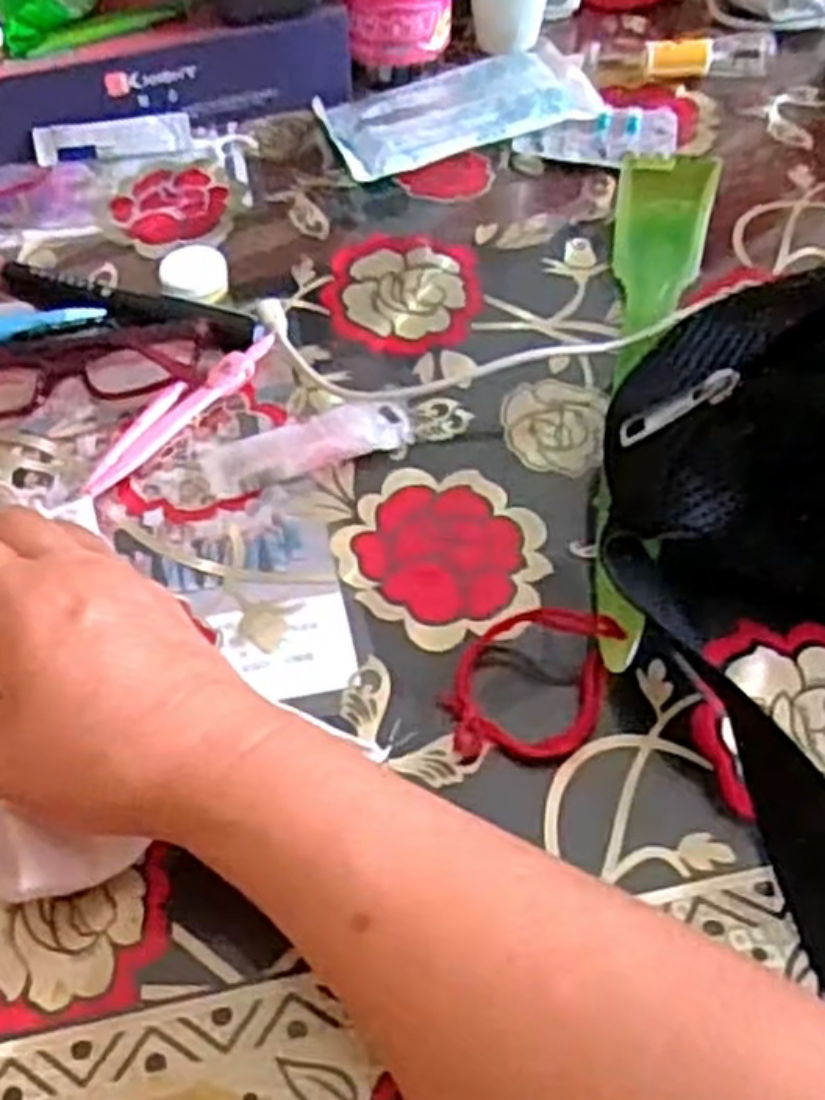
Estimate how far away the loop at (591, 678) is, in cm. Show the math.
Endpoints: (443, 702), (603, 702)
Real span ≈ 5.3 cm
Apparent span = 603 - 443 = 160 px
Focal length ≈ 1050 px
Depth = focal length × real span / apparent span = 1050 × 5.3 / 160 = 34.8 cm
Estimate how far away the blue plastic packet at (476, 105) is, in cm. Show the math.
Endpoints: (332, 143), (590, 81)
Real span ≈ 13.9 cm
Apparent span = √((590 - 332)² + (143 - 81)²) = 265 px
Depth = focal length × real span / apparent span = 1050 × 13.9 / 265 = 55.1 cm
